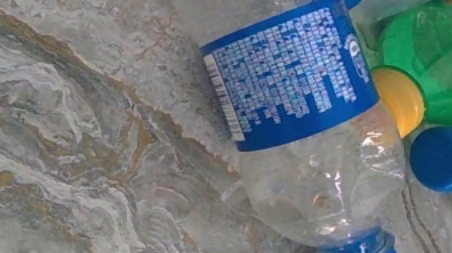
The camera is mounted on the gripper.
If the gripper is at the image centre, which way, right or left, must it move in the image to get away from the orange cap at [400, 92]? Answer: Left.
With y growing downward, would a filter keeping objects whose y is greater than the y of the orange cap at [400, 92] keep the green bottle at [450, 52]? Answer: No.
